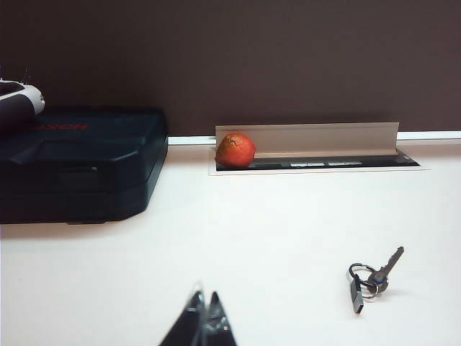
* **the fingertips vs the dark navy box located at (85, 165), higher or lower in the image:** lower
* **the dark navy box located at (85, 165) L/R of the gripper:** left
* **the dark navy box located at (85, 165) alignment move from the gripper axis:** left by 17.9 centimeters, down by 10.7 centimeters
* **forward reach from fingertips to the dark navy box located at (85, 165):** 29.1 centimeters
